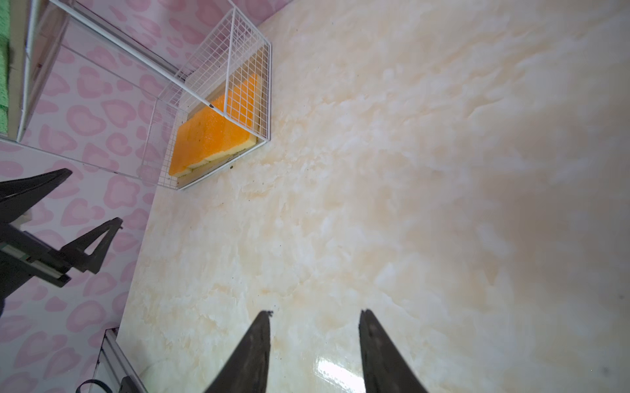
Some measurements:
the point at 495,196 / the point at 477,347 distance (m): 0.105
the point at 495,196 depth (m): 0.170
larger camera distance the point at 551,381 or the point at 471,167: point at 471,167
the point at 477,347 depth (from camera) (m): 0.158
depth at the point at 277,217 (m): 0.308
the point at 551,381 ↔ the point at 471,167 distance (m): 0.139
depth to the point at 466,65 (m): 0.204
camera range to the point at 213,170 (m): 0.434
